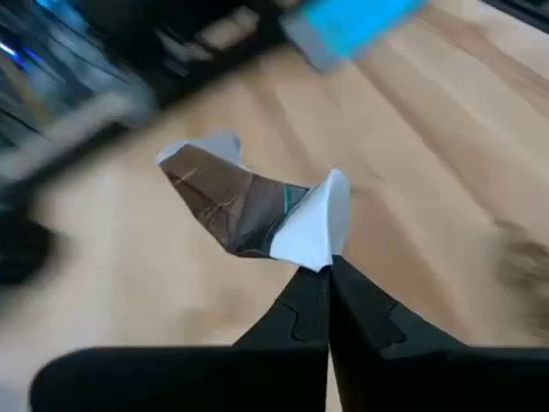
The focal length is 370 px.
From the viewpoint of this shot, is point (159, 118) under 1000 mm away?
Yes.
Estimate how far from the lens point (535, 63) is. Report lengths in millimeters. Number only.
288
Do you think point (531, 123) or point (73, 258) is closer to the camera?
point (531, 123)
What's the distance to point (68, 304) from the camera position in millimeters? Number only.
393
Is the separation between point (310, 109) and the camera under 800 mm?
Yes.
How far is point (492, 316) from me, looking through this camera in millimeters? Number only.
199
